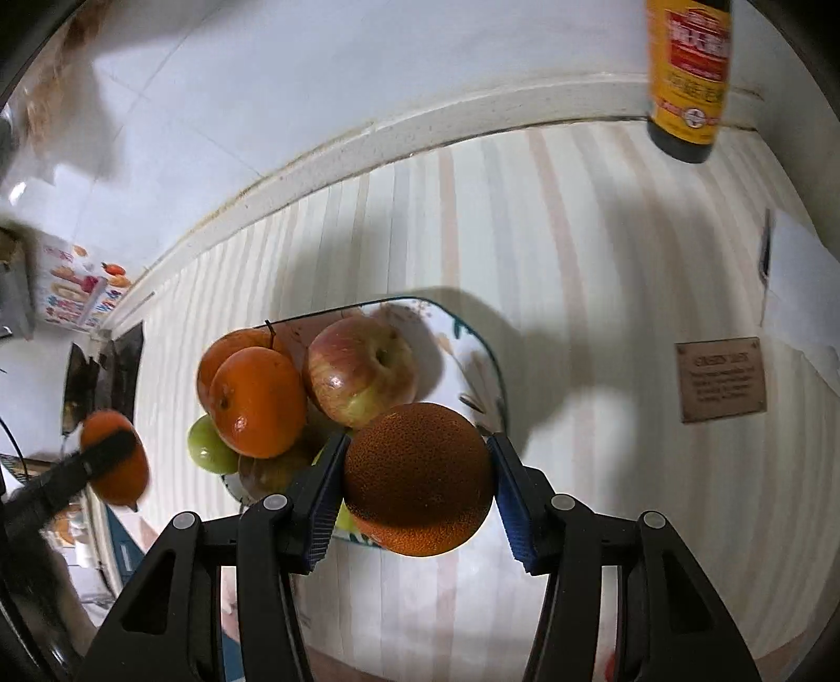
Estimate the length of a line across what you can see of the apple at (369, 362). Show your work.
Physical span ≈ 6.0 cm
Edge pixels: (313, 395), (406, 342)
Apparent span = √((406 − 313)² + (395 − 342)²) = 107 px
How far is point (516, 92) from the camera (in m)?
0.189
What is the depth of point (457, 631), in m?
0.165
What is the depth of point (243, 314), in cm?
32.2
